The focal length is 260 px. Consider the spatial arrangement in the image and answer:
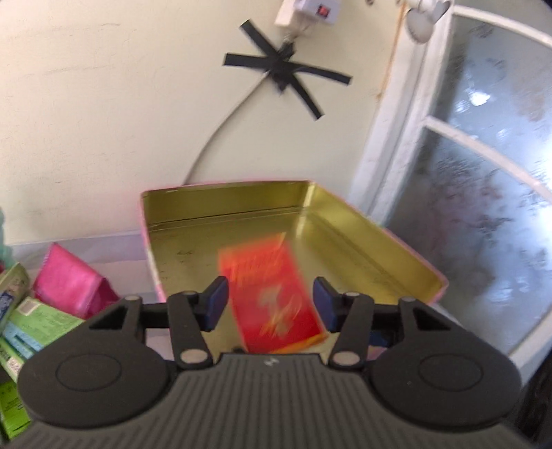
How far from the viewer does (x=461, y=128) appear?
1.196ft

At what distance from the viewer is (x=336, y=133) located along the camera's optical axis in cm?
45.3

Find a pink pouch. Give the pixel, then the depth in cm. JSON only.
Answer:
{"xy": [69, 283], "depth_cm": 18.9}

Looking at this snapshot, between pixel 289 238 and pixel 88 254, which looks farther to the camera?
pixel 289 238

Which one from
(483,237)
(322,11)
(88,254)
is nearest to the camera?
(322,11)

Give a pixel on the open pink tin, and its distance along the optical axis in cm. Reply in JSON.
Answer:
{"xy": [345, 221], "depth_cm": 41.7}

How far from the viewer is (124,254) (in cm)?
29.9

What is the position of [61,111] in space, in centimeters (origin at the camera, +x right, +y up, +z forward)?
(-25.0, 13.4, 21.2)

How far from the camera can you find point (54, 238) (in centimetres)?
28.4

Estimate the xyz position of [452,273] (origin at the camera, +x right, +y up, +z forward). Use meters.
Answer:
(0.366, -0.101, 0.414)

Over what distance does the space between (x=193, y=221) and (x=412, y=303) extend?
344mm

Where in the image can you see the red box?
(269, 276)

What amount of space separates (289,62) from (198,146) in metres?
0.18

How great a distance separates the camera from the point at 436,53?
0.35 metres

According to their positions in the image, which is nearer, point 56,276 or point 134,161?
point 56,276

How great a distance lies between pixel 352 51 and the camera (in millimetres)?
363

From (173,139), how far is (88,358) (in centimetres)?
31.5

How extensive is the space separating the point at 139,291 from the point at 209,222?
17.1 centimetres

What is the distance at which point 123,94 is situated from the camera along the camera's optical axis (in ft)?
0.81

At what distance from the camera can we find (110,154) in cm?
28.0
